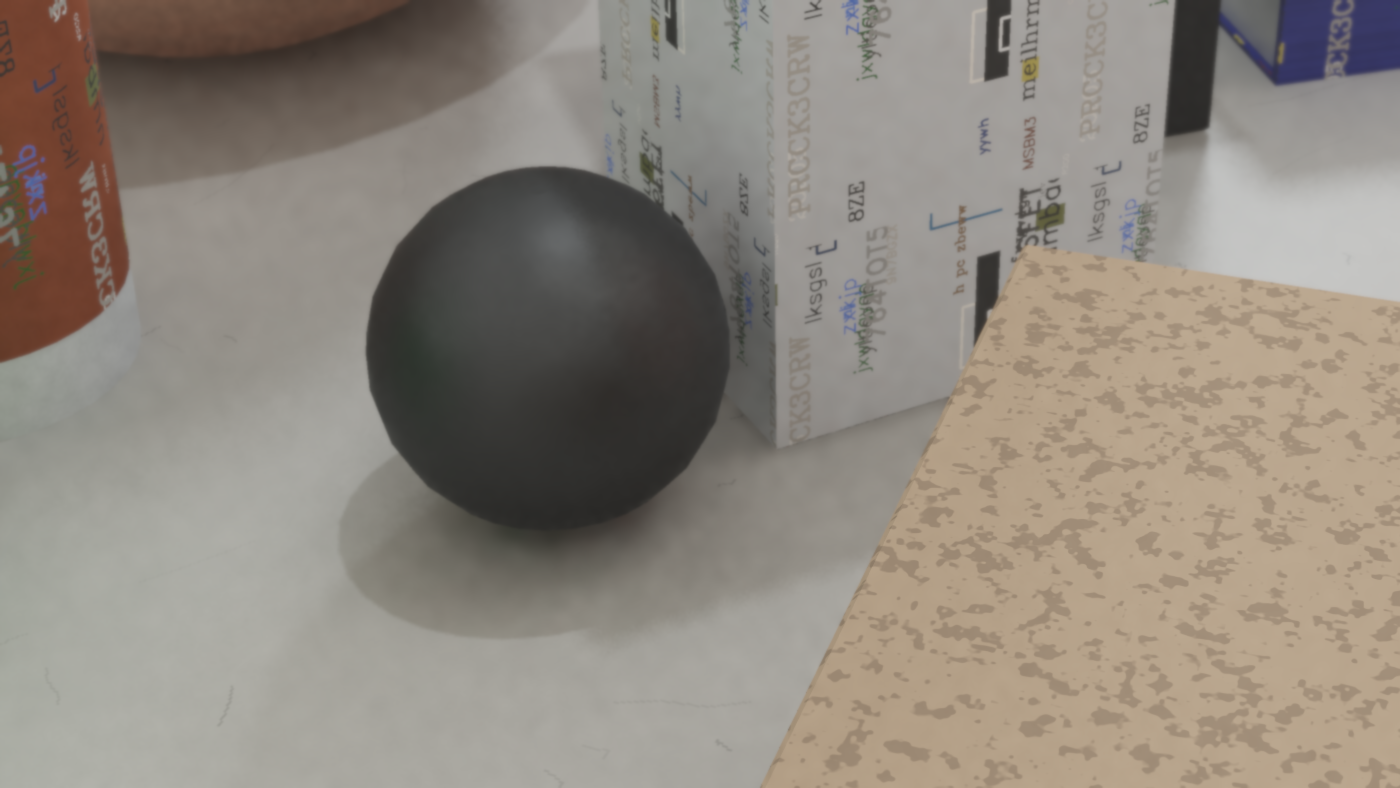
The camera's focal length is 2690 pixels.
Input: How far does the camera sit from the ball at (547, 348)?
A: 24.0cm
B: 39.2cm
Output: B: 39.2cm
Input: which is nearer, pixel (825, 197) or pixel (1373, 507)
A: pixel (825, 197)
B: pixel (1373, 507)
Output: B: pixel (1373, 507)
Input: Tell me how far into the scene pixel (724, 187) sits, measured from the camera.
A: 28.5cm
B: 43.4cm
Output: B: 43.4cm
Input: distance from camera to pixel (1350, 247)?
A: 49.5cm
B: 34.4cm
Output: A: 49.5cm
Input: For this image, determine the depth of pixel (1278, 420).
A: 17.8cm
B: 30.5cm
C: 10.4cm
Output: B: 30.5cm
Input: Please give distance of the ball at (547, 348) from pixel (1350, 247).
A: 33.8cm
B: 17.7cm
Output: B: 17.7cm
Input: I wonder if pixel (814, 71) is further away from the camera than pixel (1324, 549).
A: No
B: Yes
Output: B: Yes
